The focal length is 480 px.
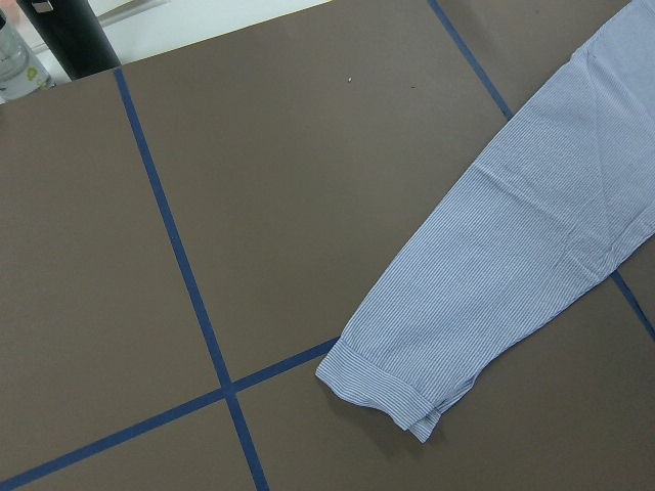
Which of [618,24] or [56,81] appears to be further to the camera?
[56,81]

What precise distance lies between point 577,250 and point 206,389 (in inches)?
15.65

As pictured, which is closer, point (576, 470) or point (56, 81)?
point (576, 470)

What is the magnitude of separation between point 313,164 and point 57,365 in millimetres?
320

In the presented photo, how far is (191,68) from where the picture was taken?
0.563 metres

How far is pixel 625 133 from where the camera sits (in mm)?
548

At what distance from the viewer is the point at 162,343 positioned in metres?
0.451

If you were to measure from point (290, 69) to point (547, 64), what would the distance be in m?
0.313

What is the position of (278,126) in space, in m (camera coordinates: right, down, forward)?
(-0.056, -0.138, 0.538)

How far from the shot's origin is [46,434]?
420mm

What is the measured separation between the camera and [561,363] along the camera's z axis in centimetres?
45.4

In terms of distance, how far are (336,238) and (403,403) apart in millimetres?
174

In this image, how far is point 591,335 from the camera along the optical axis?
46.5cm

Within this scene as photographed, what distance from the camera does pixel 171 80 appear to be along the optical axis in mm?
557

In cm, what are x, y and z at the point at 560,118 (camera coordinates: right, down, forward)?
(27.0, -15.1, 55.3)

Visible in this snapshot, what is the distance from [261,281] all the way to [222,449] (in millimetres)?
157

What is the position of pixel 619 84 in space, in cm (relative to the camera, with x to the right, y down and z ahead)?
(35.1, -19.8, 57.1)

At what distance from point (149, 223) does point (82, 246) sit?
0.069m

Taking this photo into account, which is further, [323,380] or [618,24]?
[618,24]

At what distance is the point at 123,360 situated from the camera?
0.444 metres

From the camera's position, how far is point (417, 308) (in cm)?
46.5

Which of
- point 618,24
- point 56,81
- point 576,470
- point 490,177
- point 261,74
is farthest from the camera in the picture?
point 56,81

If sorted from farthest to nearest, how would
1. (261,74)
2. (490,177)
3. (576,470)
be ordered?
(261,74) > (490,177) > (576,470)
